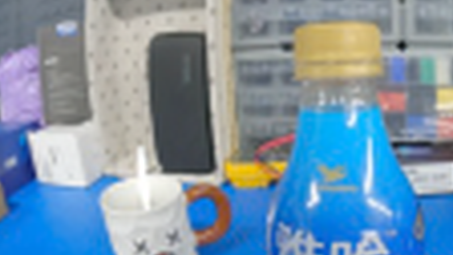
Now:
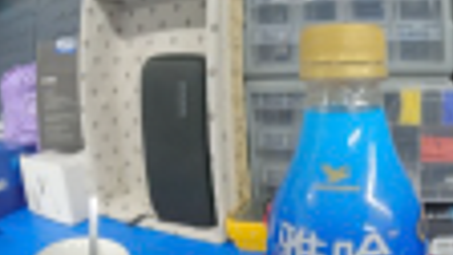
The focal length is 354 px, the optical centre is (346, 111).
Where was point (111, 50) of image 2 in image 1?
[111, 30]
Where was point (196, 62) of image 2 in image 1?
[197, 38]
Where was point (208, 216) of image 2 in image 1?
[208, 163]
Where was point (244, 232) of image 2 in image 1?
[241, 174]
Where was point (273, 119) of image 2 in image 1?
[255, 82]
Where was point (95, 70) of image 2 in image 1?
[100, 49]
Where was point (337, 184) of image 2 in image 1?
moved
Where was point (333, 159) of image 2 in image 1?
moved
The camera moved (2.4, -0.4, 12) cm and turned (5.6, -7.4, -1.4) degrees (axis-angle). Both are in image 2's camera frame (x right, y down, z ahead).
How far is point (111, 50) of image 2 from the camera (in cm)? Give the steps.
In image 1: (111, 30)
Lens distortion: too large to triangulate
Depth ≈ 45.9 cm
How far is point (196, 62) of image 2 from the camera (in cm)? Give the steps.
In image 1: (197, 38)
Lens distortion: too large to triangulate
Depth ≈ 37.8 cm
